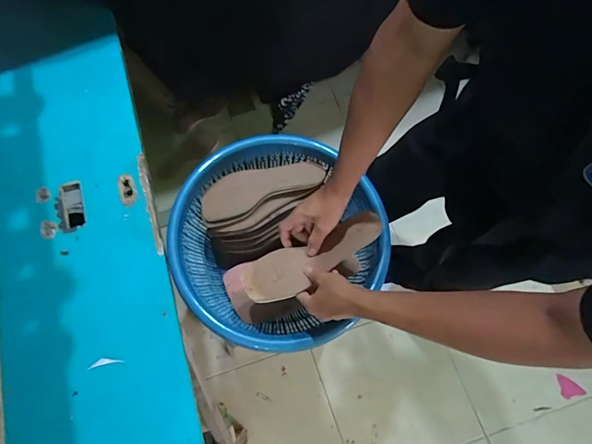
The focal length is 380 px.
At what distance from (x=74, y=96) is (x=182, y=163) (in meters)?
0.602

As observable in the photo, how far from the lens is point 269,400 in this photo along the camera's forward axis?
3.621 ft

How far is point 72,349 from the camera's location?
56.7cm

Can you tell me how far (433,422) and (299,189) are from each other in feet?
2.760

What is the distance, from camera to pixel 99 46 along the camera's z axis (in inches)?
28.73

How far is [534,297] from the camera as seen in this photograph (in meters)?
0.390

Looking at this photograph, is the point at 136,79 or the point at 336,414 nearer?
the point at 336,414

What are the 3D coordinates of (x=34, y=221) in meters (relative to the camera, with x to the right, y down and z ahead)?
(-0.458, -0.002, 0.619)

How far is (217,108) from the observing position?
1.400 metres

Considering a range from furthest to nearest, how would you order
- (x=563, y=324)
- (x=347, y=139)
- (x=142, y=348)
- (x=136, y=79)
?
(x=136, y=79) → (x=142, y=348) → (x=347, y=139) → (x=563, y=324)

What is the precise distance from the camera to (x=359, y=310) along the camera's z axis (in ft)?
1.624

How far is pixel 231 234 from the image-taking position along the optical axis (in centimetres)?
72.3

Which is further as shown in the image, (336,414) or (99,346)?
(336,414)

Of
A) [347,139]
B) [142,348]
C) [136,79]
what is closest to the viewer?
[347,139]

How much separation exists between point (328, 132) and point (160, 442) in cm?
108.1

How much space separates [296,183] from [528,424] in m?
1.000

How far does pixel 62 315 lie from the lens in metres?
0.584

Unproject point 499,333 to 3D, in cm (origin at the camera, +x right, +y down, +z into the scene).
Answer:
(19.3, 10.7, 38.1)

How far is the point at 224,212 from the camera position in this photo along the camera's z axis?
708 mm

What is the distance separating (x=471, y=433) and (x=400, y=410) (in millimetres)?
201

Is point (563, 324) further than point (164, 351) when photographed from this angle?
No

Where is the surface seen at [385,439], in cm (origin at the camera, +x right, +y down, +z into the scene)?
(25.0, 61.8, 110.0)

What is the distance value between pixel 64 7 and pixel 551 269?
93.2 centimetres
